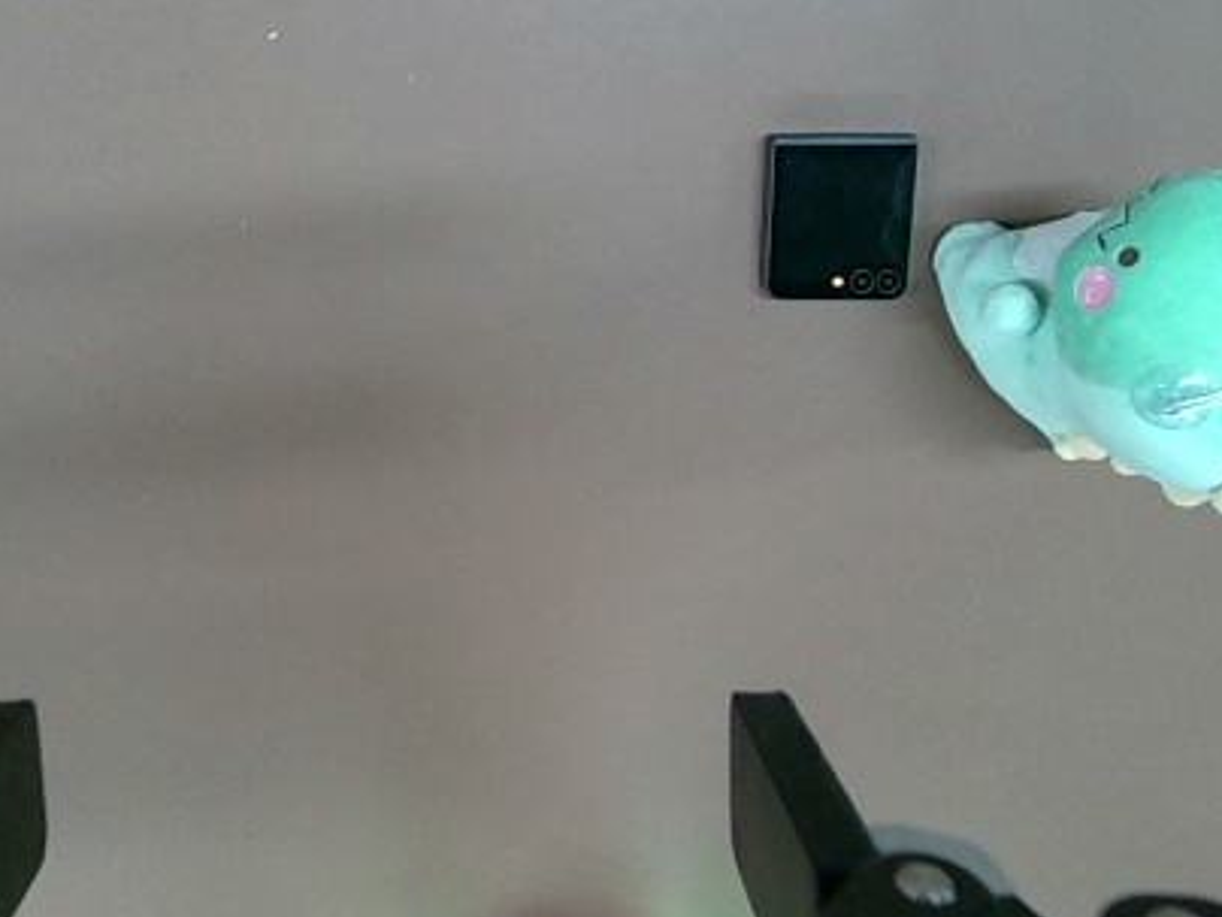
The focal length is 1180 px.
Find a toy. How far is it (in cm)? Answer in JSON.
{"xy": [1172, 331], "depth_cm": 42.8}
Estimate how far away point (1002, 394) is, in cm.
57.6
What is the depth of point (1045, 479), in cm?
61.9
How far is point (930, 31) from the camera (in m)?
0.571
